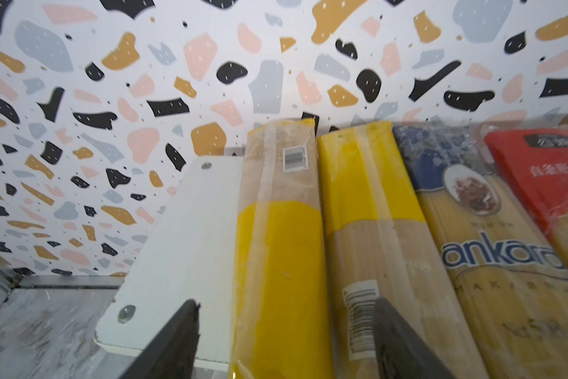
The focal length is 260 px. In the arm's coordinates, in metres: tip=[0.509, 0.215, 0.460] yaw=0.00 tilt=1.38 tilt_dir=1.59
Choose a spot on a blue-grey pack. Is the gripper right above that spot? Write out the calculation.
Blue-grey pack: at (486, 254)
Spot straight below the gripper: (292, 363)
Error right in the picture ≈ 0.127 m
Error up in the picture ≈ 0.057 m
Picture right, in the arm's axes = (cos(yaw), sin(yaw)) = (cos(0.00), sin(0.00)) = (1.000, 0.000)
Picture up, in the arm's axes = (-sin(yaw), cos(yaw)) = (0.000, 1.000)
Move = error right × picture right + error up × picture up = 0.127 × (1.000, 0.000) + 0.057 × (0.000, 1.000) = (0.127, 0.057) m
Goal = tip + move = (0.509, 0.215) + (0.127, 0.057) = (0.636, 0.272) m
Length of the move = √(0.127² + 0.057²) = 0.139 m
Lined up (within 0.02 m)? 0.139 ≥ 0.02, so no
